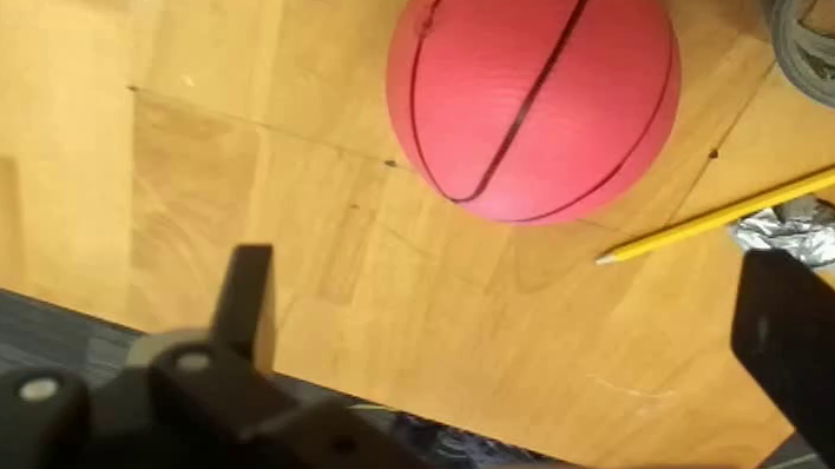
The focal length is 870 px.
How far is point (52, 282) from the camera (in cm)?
60.5
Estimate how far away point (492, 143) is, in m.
0.329
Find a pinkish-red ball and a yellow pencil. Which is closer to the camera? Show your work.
Pinkish-red ball: at (533, 77), depth ≈ 31.7 cm
Yellow pencil: at (766, 202), depth ≈ 43.4 cm
Comparison: 31.7 < 43.4
Closer: pinkish-red ball
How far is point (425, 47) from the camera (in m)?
0.335
